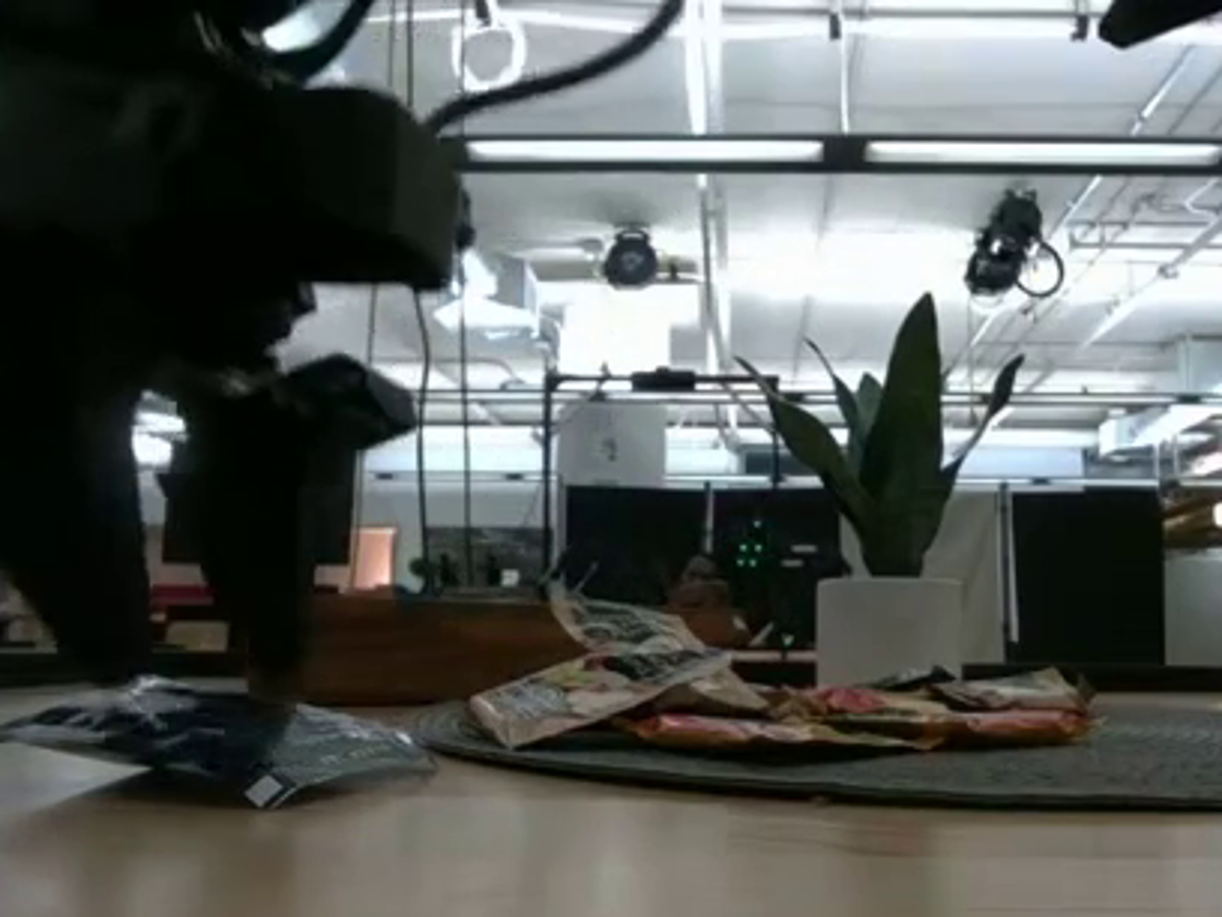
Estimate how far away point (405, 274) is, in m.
0.255
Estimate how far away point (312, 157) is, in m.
0.214
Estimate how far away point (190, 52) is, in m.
0.253
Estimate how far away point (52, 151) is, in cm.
22.1
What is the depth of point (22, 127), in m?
0.222
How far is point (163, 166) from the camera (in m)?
0.216
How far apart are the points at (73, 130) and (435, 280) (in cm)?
8.4
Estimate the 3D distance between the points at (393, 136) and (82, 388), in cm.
8.5
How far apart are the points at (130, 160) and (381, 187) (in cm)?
5.5
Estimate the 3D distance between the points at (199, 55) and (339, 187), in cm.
8.8
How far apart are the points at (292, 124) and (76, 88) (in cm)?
5.7
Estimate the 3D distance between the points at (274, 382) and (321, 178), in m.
0.093
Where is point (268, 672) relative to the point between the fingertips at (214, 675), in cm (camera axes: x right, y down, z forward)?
0.1, 0.3, 2.5
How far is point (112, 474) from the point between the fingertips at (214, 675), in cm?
5.4
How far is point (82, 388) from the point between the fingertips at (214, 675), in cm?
7.2
